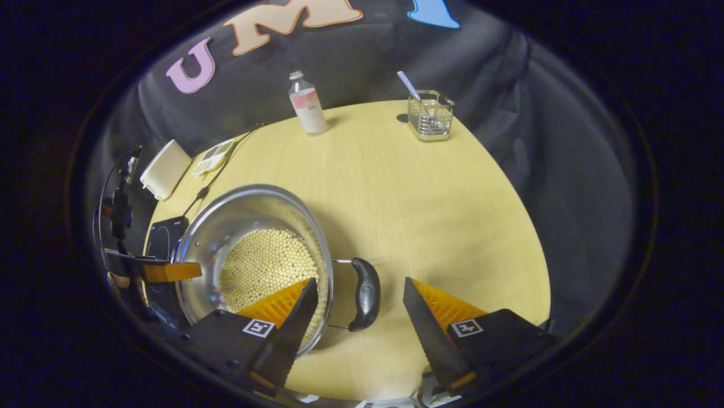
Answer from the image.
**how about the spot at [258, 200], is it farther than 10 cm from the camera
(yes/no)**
Yes.

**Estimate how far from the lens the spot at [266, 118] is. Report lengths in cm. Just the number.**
51.6

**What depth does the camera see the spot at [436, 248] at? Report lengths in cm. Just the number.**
21.3

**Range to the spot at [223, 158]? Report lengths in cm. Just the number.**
44.4

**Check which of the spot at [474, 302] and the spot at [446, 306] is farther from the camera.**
spot at [474, 302]

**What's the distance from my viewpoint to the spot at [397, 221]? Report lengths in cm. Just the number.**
24.8

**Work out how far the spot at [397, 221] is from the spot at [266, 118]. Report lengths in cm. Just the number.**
62.0

